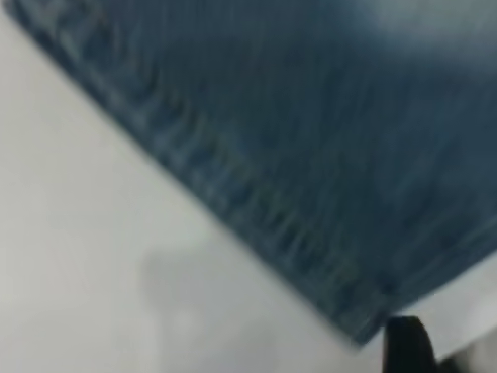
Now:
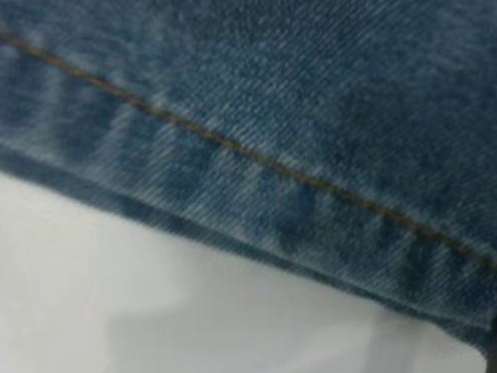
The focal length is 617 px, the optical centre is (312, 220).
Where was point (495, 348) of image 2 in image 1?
on the gripper
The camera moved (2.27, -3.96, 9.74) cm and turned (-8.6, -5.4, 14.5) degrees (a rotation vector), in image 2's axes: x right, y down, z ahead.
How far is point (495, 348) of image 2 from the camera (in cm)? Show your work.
Match in image 1: it moves with the camera, so can't triangulate
Depth by eye ≈ 12.3 cm
